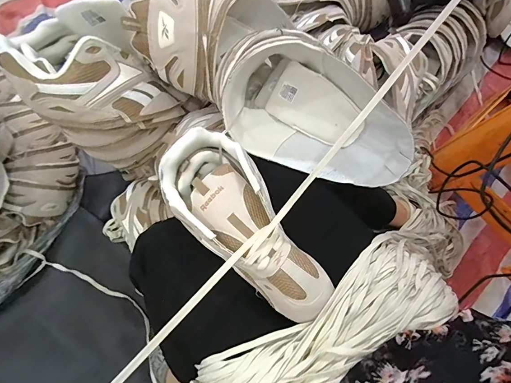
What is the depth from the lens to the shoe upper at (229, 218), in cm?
39.0
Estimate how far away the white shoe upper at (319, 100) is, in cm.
44.2
